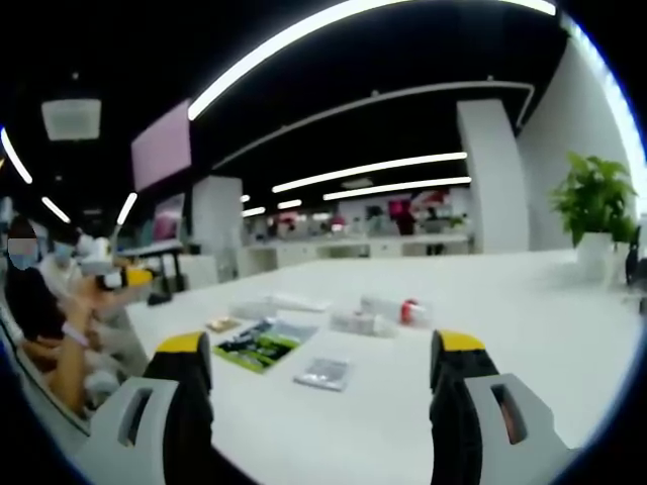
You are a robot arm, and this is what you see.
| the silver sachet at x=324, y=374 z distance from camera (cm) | 23.7 |
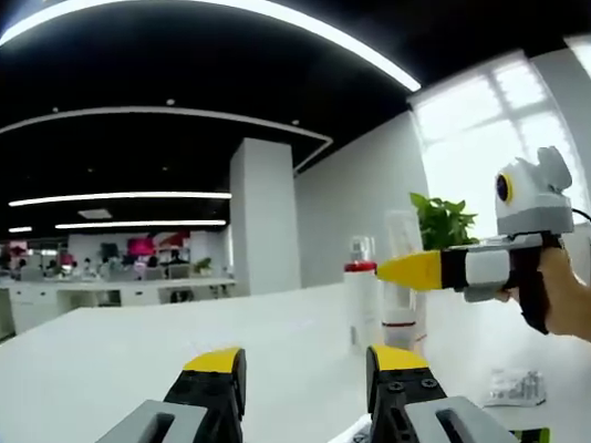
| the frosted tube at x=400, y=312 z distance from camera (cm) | 23.3 |
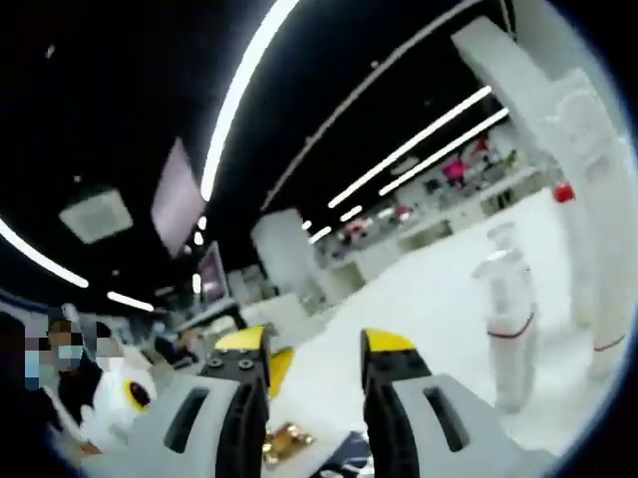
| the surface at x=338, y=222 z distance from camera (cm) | 528.1 |
